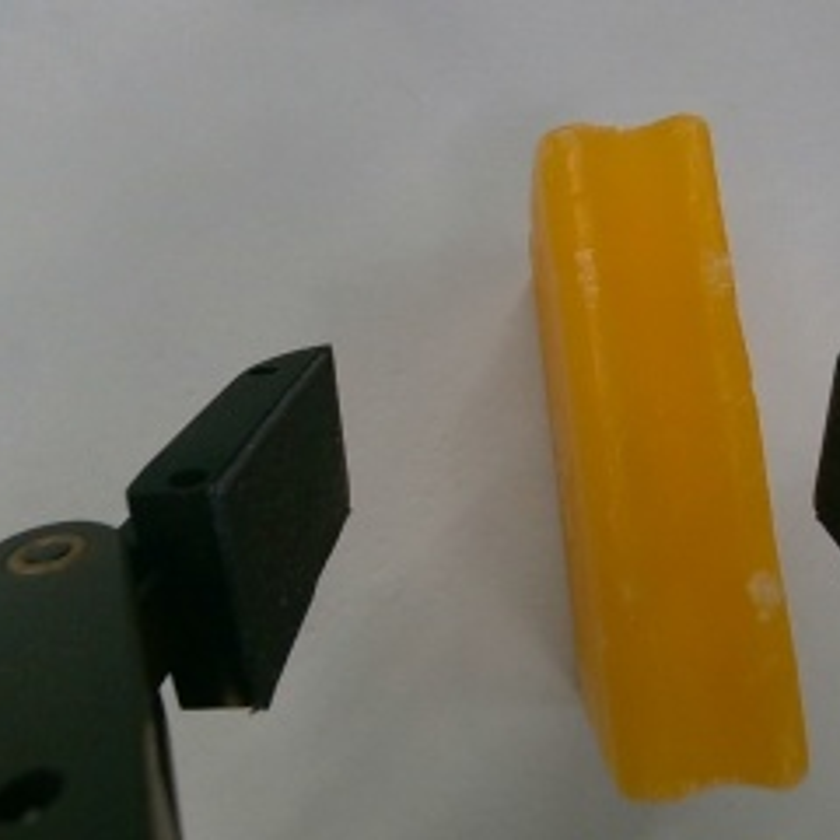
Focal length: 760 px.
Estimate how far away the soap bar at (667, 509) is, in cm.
11.9
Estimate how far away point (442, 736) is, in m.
0.172
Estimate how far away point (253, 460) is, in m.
0.080
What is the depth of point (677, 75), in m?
0.202
